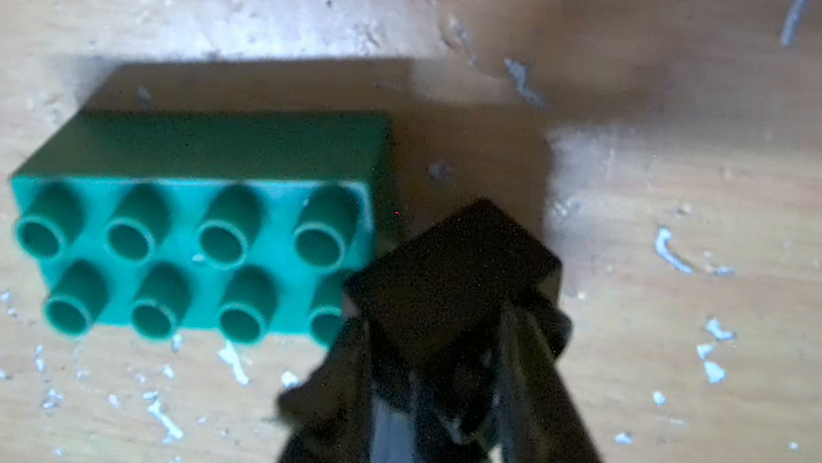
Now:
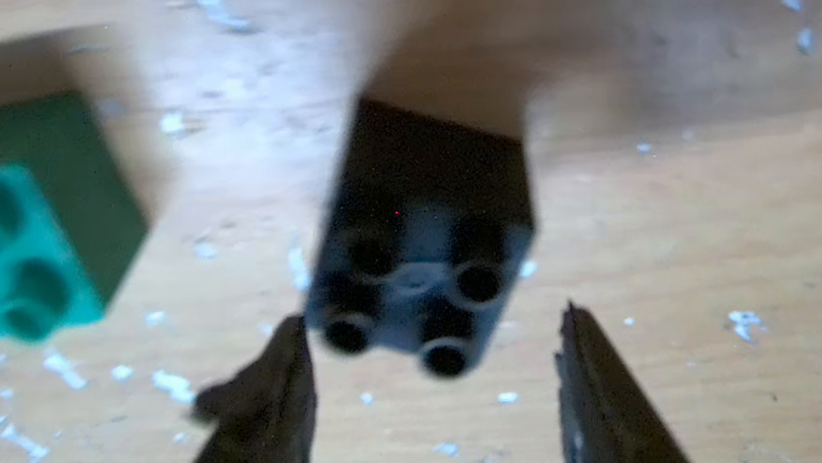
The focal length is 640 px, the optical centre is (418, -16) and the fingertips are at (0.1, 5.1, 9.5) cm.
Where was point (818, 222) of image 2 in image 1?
out of view
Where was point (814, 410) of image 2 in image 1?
out of view
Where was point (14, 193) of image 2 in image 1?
[360, 208]
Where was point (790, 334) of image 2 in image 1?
out of view
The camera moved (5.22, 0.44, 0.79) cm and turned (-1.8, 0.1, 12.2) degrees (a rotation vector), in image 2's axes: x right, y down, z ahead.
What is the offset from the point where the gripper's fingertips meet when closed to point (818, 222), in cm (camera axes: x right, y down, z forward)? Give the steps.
Same point in image 1: out of view, so can't triangulate
Depth by eye ~ 11.5 cm
Right of the camera ~ 7.2 cm
Down from the camera ~ 4.0 cm
Offset = (right, down, depth) - fingertips = (7.2, 4.0, 11.5) - (0.1, 5.1, 9.5) = (7.1, -1.1, 2.0) cm
Would the fingertips close on that exact spot? no
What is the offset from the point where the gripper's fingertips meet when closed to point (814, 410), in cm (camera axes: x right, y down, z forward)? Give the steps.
Same point in image 1: out of view, so can't triangulate
Depth by eye ~ 13.5 cm
Right of the camera ~ 8.4 cm
Down from the camera ~ 8.4 cm
Offset = (right, down, depth) - fingertips = (8.4, 8.4, 13.5) - (0.1, 5.1, 9.5) = (8.3, 3.3, 4.0) cm
Would the fingertips close on that exact spot? no
